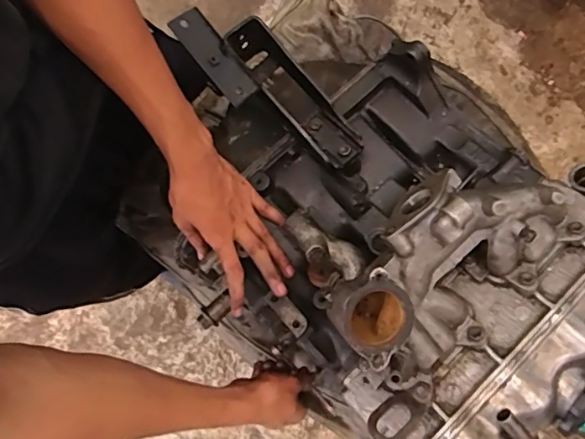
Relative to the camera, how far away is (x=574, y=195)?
52.5cm

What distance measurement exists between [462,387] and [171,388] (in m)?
0.267

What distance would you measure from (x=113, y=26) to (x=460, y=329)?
0.403 metres

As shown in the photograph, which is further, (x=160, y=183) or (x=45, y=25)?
(x=160, y=183)

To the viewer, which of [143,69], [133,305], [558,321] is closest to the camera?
[143,69]

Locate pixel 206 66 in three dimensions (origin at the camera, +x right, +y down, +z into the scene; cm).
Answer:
(-8.5, -15.4, 50.2)

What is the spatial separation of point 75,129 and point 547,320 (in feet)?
1.526

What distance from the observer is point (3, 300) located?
1.718 ft

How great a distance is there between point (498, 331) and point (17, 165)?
17.63 inches

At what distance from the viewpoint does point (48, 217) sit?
45.1cm

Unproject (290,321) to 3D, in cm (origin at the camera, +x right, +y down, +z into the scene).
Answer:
(-0.1, 9.8, 51.6)

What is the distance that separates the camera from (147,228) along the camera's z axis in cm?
73.1

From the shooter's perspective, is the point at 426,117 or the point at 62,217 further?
the point at 426,117

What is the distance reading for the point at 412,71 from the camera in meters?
0.561

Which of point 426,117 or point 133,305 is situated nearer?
point 426,117

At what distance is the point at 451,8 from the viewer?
52.68 inches

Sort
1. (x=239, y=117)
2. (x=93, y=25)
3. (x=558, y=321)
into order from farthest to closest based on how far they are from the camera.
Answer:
(x=239, y=117) → (x=558, y=321) → (x=93, y=25)

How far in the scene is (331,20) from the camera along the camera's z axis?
741mm

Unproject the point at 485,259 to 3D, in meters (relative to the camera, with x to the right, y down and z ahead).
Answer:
(0.190, 0.038, 0.499)

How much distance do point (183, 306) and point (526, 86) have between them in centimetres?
106.3

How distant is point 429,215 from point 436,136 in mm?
178

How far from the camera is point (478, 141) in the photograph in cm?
57.2

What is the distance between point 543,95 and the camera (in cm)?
131.6
